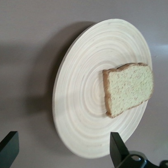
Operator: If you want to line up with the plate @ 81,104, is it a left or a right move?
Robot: Right
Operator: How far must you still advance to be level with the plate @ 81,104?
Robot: About 0.165 m
